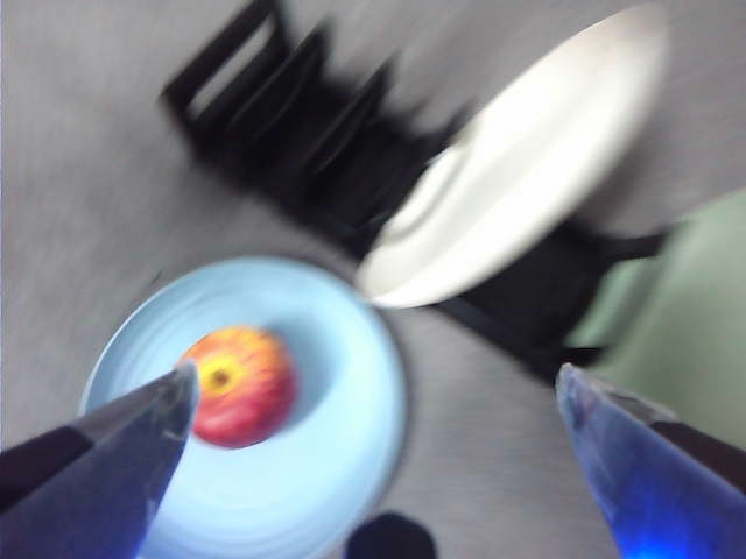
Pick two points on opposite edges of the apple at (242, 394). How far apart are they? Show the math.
Real size: about 6.6 cm
Opposite edges: (230, 328), (251, 443)
Apparent size = sqrt((251 - 230)^2 + (443 - 328)^2) = 117 px
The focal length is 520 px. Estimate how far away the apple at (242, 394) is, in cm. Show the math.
Depth = focal length * real size / apparent size = 520 * 6.6 / 117 = 29.3 cm
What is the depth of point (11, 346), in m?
0.36
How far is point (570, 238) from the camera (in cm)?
38.9
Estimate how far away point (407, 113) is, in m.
0.43
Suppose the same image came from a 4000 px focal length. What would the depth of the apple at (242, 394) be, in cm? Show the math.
Depth = focal length * real size / apparent size = 4000 * 6.6 / 117 = 225.6 cm
